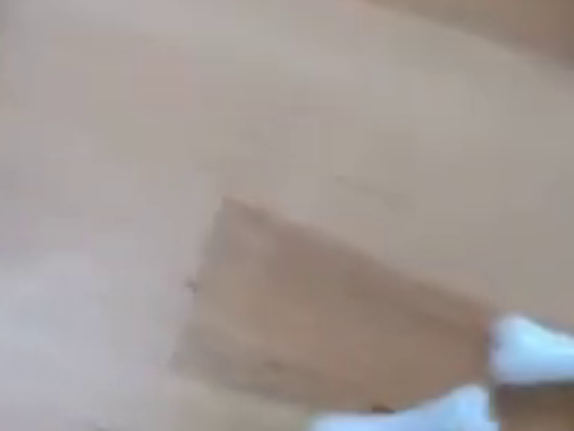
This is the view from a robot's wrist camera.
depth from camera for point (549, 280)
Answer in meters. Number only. 0.122
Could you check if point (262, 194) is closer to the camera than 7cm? no
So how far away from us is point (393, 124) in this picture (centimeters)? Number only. 12.8
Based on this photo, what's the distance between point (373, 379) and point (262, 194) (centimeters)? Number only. 2.8
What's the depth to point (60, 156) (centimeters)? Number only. 13.6
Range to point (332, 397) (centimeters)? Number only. 12.6
